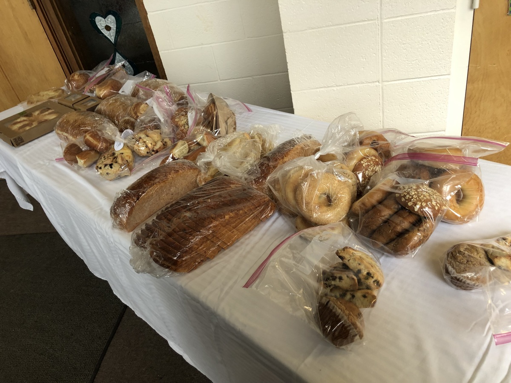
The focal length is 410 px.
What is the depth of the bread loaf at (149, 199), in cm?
118.2
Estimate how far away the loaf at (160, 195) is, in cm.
118.2
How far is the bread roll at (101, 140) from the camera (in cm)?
145.6
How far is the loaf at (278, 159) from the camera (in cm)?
115.9
